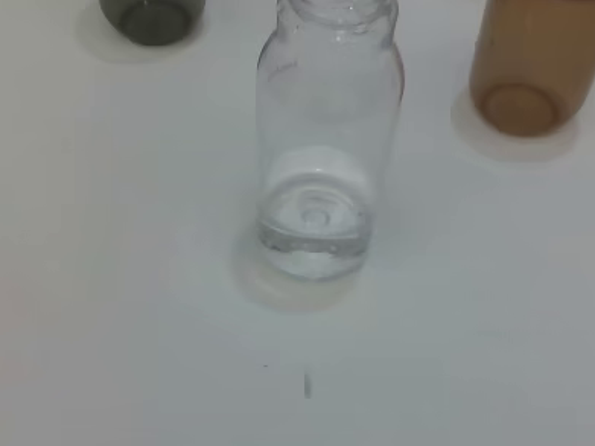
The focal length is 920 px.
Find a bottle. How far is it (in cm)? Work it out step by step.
Pixel: (332, 72)
Opposite edges: (257, 105), (399, 105)
Apparent size = 399 − 257 = 142 px
Real size ≈ 5.8 cm
Distance = focal length × real size ÷ apparent size = 920 × 5.8 ÷ 142 = 37.6 cm
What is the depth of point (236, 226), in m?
0.456
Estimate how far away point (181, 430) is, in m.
0.383
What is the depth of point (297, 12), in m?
0.345
